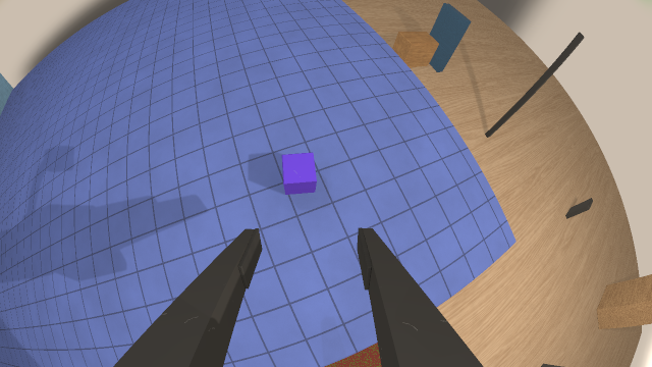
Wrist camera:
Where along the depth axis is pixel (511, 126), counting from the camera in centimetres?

~155.7 cm

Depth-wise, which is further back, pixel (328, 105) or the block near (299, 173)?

pixel (328, 105)

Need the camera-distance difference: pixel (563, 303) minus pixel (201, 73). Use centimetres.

~70.6 cm

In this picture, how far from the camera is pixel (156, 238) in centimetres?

~20.2 cm

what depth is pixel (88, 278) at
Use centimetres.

~16.7 cm

